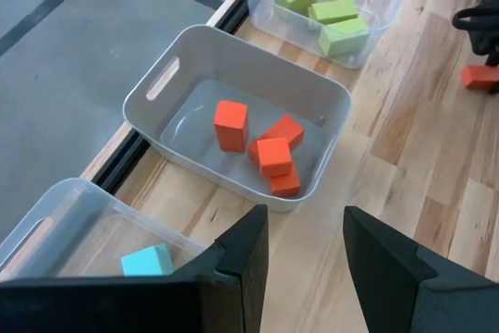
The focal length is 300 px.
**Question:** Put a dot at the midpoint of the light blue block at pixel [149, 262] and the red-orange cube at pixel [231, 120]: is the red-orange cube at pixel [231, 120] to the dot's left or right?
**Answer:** right

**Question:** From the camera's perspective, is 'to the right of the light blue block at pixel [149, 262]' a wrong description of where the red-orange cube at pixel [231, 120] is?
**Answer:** no

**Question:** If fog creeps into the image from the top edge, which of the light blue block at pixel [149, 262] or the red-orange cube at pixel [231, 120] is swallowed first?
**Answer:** the red-orange cube

